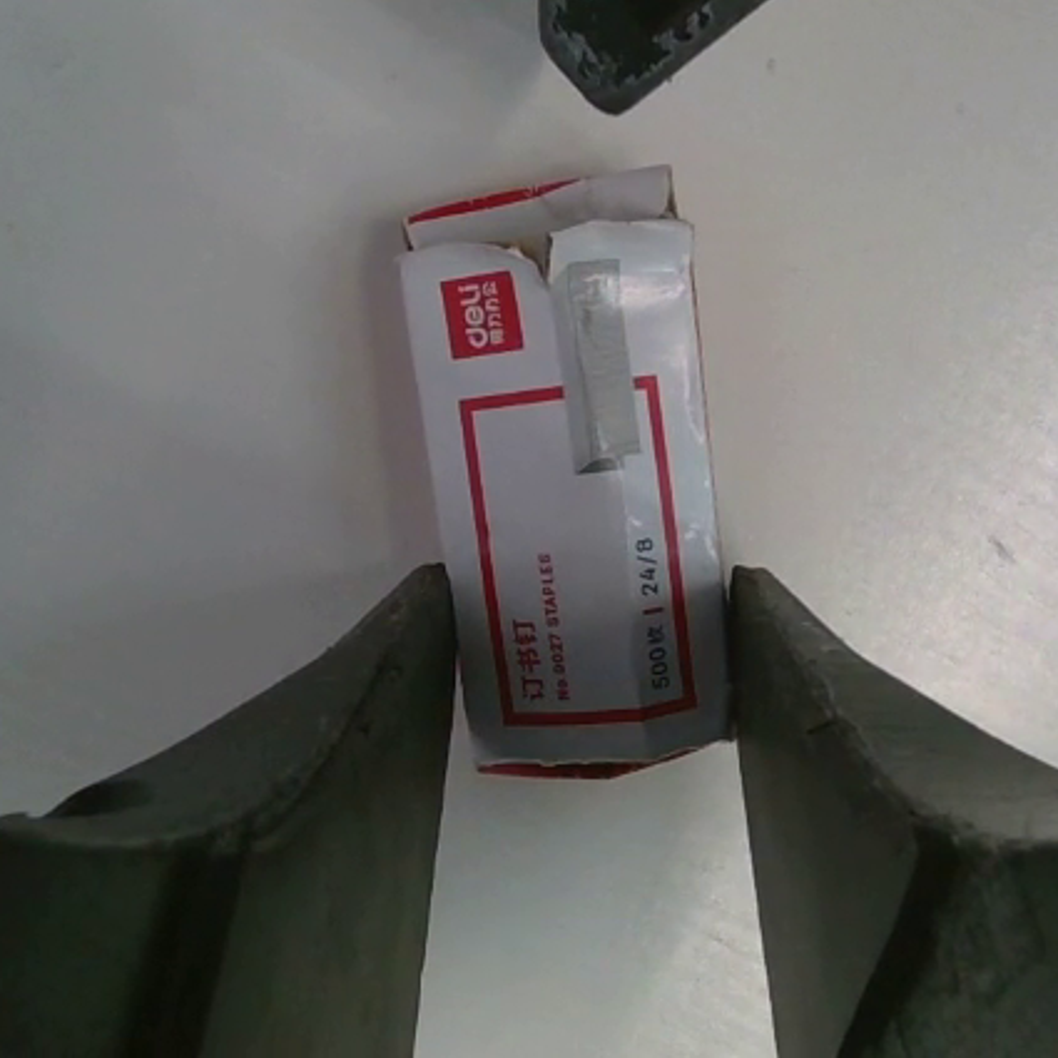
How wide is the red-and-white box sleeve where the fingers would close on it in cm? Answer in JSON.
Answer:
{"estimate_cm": 3.5}
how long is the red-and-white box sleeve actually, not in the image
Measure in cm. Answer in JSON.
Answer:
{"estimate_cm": 7.2}
